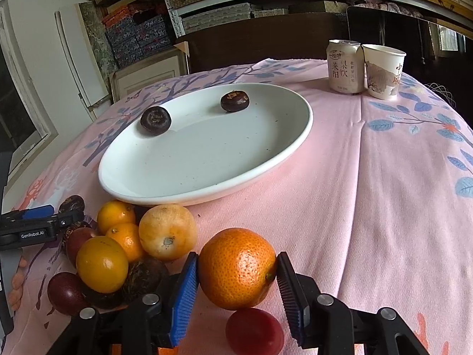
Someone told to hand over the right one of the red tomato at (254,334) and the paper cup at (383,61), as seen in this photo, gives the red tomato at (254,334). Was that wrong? yes
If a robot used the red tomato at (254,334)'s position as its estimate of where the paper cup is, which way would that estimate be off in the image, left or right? left
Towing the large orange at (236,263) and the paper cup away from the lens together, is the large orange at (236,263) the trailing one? yes
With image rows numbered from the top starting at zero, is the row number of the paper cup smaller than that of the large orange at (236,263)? yes
